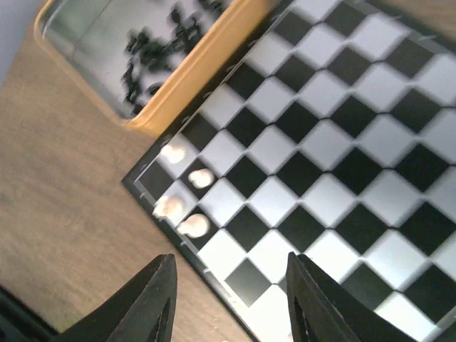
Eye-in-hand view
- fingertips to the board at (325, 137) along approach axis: 0.150 m
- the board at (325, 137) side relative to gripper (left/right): right
